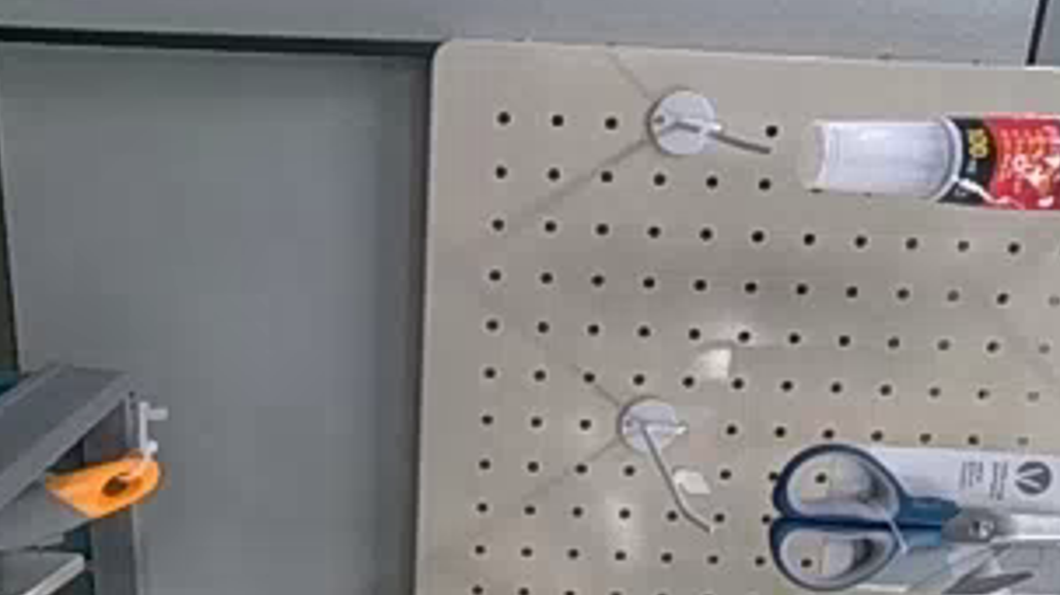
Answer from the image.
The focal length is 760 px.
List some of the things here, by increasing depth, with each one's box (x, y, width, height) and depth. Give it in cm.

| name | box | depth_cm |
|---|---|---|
| orange plastic clip | [45, 455, 116, 63] | 28.0 |
| white hook | [647, 91, 123, 67] | 40.4 |
| white hook | [619, 399, 95, 133] | 44.5 |

